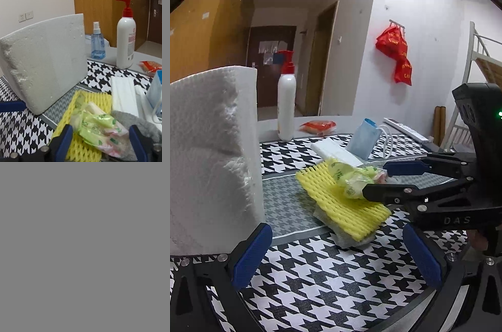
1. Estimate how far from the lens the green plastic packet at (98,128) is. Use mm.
116 millimetres
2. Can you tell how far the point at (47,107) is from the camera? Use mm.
219 millimetres
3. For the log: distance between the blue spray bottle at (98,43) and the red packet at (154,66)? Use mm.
186 millimetres
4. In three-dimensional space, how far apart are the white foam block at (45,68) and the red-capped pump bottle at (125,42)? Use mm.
196 millimetres
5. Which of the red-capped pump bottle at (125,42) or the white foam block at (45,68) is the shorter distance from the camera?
The white foam block
